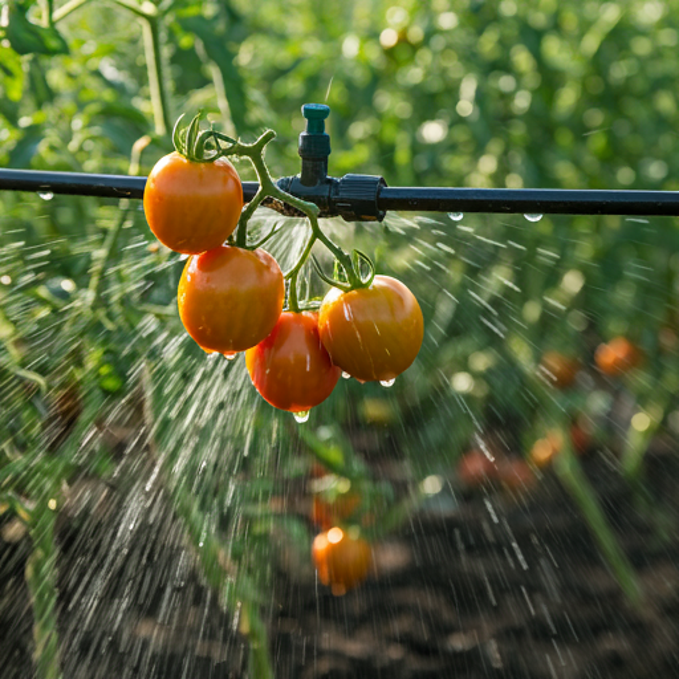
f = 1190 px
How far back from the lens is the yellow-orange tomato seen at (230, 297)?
About 0.508 metres
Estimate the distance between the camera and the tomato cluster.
About 0.513 metres
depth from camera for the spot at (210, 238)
About 0.506 metres
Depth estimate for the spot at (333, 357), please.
About 0.539 metres
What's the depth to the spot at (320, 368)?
About 0.546 metres
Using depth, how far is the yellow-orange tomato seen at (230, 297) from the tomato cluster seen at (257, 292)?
About 0.013 metres
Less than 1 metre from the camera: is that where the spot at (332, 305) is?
Yep
